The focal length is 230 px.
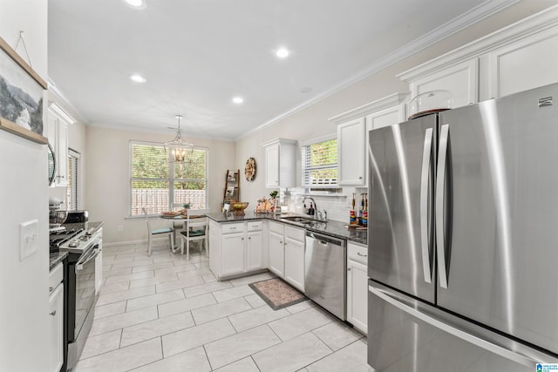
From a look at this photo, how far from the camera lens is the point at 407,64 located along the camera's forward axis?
2500 mm

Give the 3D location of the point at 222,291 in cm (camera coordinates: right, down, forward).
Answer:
(-77, 145, 322)

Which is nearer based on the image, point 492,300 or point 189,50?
point 492,300

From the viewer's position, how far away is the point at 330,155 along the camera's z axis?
3.54 m

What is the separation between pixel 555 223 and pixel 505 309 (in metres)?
0.47

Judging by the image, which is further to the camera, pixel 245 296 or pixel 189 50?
pixel 245 296

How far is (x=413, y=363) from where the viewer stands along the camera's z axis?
150 cm

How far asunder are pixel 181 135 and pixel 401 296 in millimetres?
6148

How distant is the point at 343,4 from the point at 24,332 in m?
2.71

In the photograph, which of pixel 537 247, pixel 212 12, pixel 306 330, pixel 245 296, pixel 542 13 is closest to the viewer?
pixel 537 247

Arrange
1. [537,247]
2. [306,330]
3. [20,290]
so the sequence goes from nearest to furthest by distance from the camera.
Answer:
1. [20,290]
2. [537,247]
3. [306,330]

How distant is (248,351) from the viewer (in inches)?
80.7

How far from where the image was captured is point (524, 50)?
4.74ft

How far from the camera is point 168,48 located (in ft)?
8.14

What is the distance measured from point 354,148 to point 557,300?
6.30ft

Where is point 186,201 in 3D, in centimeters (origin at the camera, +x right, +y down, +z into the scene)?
(-254, 43, 642)

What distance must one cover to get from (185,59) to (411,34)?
2.40 metres

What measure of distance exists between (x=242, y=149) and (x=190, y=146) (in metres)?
1.40

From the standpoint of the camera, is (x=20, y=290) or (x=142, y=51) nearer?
(x=20, y=290)

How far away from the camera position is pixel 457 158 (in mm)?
1305

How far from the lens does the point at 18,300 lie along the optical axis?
2.85 ft

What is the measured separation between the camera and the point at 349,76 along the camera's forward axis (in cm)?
309

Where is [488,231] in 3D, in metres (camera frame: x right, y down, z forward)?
(1.06, 0.23, 1.18)
